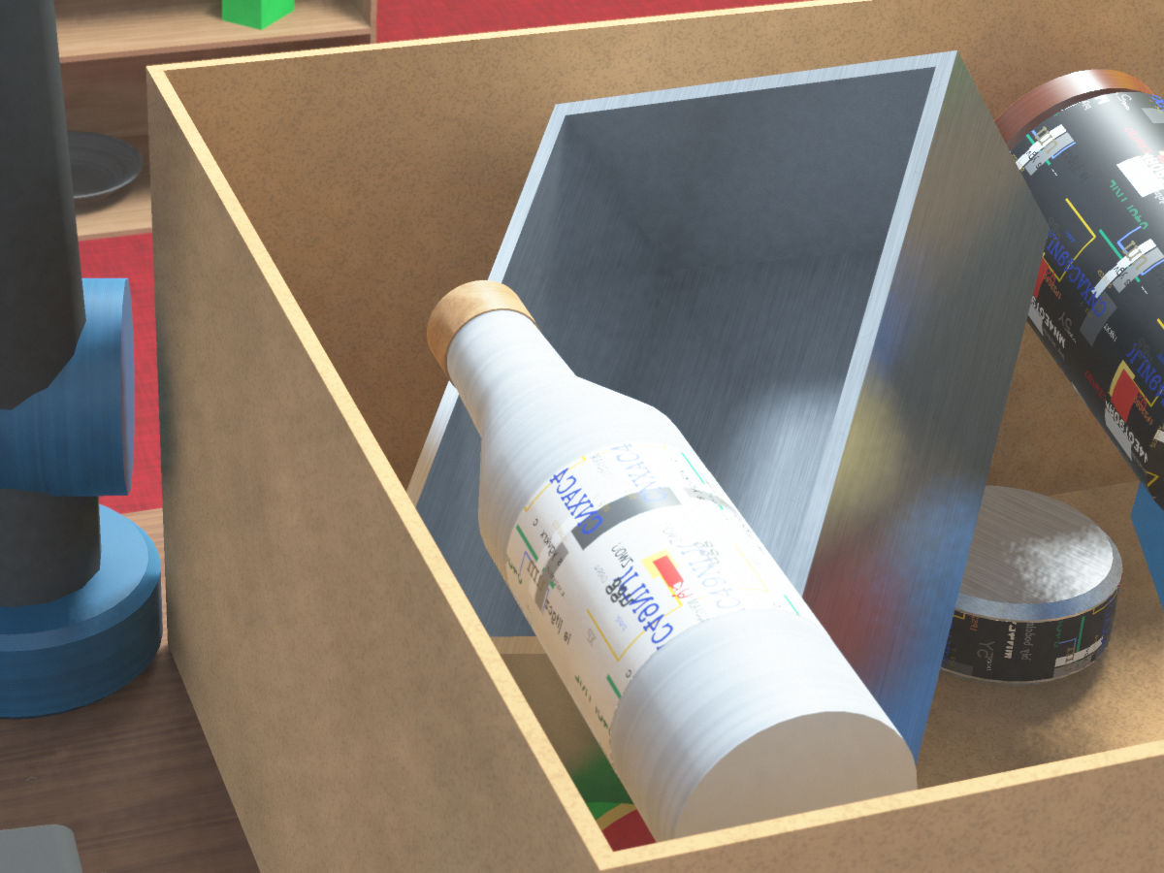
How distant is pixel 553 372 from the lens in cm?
73.7

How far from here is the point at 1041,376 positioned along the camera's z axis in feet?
3.386

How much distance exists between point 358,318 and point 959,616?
0.761 ft

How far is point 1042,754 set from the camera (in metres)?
0.921

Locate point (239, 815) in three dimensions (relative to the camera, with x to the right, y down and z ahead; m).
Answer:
(-0.111, 0.122, 0.875)

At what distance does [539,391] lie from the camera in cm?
72.0

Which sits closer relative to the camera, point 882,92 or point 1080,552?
point 882,92

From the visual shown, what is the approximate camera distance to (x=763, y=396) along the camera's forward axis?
851mm

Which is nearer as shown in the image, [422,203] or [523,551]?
[523,551]

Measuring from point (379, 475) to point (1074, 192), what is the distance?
317 mm

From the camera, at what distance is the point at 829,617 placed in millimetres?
701

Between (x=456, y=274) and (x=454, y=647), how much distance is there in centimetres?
33.1

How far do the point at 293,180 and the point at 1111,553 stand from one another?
1.053 feet

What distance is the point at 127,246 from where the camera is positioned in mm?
2549

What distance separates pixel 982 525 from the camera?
0.978 m

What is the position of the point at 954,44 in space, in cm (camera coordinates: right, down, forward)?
(12.9, -13.6, 94.1)

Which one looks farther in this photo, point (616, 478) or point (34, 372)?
point (34, 372)

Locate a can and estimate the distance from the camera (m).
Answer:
(1032, 593), 0.942 m
